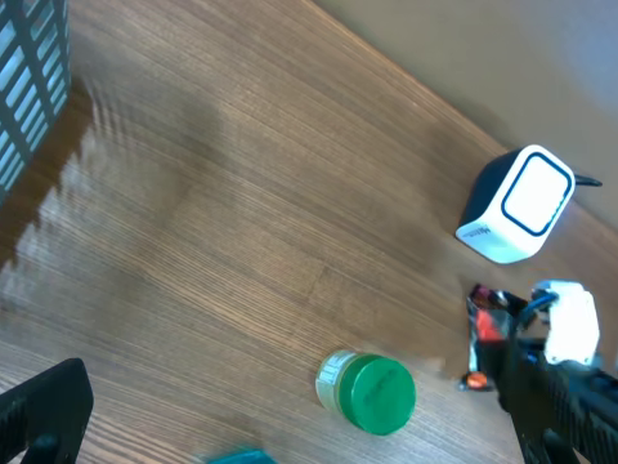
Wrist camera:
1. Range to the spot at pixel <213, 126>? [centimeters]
approximately 44.0 centimeters
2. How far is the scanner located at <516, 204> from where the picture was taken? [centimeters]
approximately 48.0 centimeters
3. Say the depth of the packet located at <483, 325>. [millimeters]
approximately 475 millimeters
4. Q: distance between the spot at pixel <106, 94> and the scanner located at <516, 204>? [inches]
approximately 17.9 inches
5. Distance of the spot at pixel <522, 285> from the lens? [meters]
approximately 0.554 meters
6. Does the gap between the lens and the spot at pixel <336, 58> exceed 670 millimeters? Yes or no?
no
